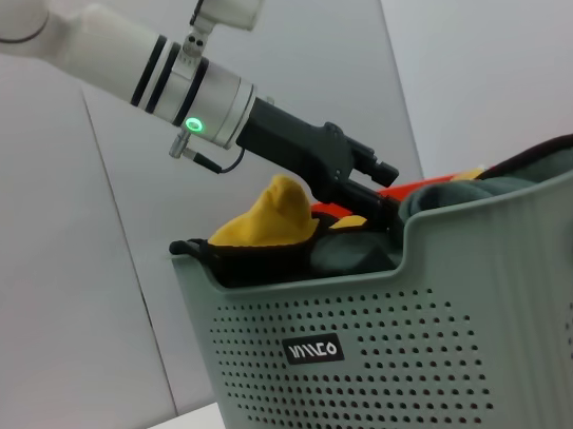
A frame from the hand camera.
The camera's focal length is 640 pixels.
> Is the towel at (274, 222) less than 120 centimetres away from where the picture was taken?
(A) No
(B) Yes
B
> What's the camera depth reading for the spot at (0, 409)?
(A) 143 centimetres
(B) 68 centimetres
B
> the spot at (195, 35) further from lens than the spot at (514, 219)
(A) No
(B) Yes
B
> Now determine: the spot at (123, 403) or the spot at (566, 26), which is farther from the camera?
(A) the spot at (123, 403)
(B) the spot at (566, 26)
A
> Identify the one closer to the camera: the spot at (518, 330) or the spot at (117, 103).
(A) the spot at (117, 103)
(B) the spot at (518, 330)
B
